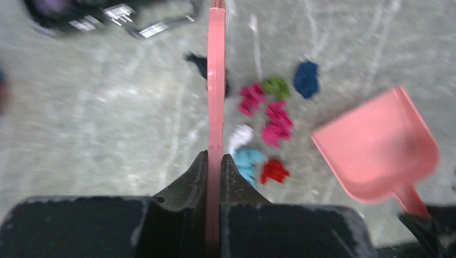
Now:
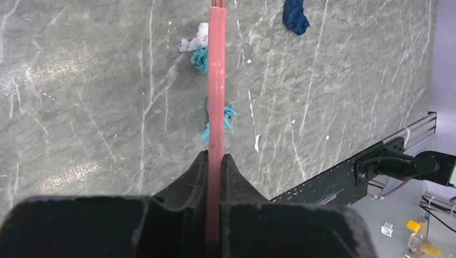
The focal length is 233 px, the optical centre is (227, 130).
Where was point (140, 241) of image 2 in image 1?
on the gripper
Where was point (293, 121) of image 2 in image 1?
[315, 192]
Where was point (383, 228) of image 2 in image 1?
out of view
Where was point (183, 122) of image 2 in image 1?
hidden
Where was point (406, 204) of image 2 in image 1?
out of view
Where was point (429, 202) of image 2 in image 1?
out of view
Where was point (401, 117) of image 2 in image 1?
out of view
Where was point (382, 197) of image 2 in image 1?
out of view
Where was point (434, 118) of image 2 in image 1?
out of view
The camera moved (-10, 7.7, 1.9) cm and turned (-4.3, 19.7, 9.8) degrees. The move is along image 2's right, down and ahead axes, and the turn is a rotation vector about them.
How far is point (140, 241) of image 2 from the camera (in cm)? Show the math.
In image 1: it moves with the camera, so can't triangulate
Depth by eye ≈ 4.2 cm
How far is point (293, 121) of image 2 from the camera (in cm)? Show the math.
In image 1: (315, 192)
Lens distortion: small
With the camera's turn undone = (315, 192) rotated by (4.3, -19.7, -9.8) degrees = (238, 162)
Disparity in x = 238 - 293 = -55 px
Pixels from centre = 238 - 227 = 11 px
Depth = (focal length · move right - pixels from centre · move ahead) / disparity = (233 · (-10) - 11 · 1.9) / (-55) = (-2330 - 20.9) / (-55) = -2350.9 / (-55) = 42.7 cm
